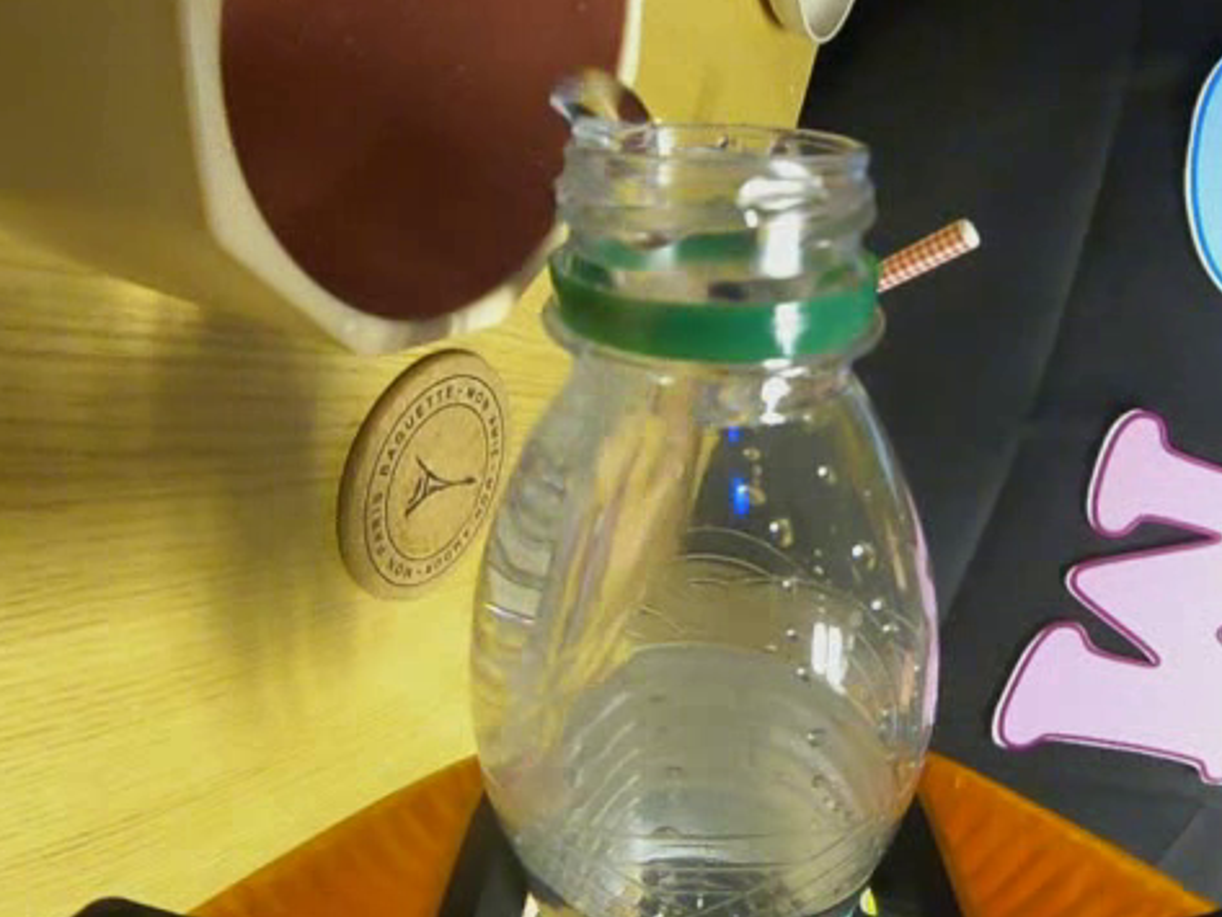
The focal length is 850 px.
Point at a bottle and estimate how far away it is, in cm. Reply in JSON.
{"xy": [704, 641], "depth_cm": 8.9}
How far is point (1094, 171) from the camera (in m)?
0.611
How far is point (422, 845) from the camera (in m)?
0.103
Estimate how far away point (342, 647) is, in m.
0.236
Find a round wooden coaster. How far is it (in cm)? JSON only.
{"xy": [430, 533], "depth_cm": 26.8}
